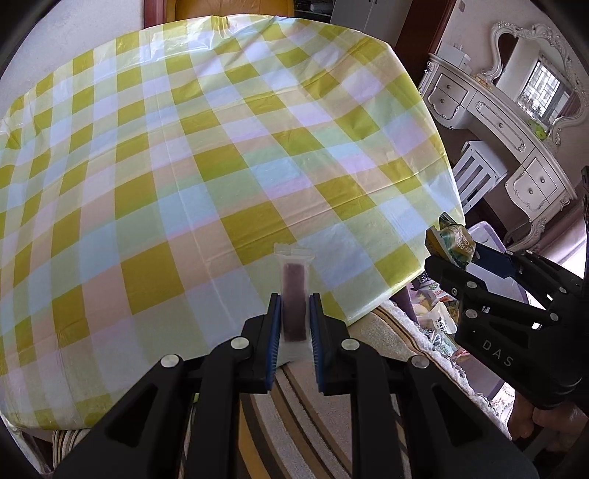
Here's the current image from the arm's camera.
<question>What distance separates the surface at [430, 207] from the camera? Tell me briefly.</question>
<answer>0.279 m.</answer>
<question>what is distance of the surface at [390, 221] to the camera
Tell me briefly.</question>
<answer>0.249 m.</answer>
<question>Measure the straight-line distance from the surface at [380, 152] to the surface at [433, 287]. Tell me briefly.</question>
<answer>Approximately 0.242 m.</answer>
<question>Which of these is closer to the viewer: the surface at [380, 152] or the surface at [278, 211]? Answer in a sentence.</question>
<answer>The surface at [278, 211] is nearer.</answer>
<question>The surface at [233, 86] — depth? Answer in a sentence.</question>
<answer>It's roughly 0.331 m from the lens.</answer>
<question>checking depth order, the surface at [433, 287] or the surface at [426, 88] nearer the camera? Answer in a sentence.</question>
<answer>Pretty sure it's the surface at [433, 287].</answer>
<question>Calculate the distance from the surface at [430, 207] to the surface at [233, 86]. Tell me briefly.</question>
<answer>About 0.392 m, straight-line.</answer>
